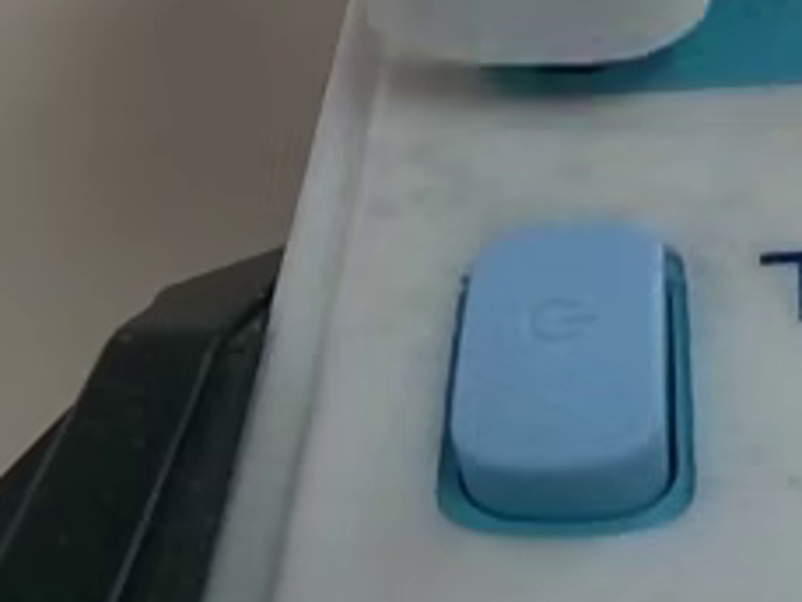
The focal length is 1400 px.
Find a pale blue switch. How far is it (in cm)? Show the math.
Pixel: (558, 428)
Endpoints: (453, 372), (670, 372)
Apparent size = 670 - 453 = 217 px
Actual size ≈ 1.1 cm
Distance = focal length * actual size / apparent size = 1400 * 1.1 / 217 = 7.1 cm
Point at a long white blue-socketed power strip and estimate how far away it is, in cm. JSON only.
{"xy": [796, 537], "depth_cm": 6.5}
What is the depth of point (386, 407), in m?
0.072
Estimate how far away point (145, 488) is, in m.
0.068
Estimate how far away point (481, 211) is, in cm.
8.2
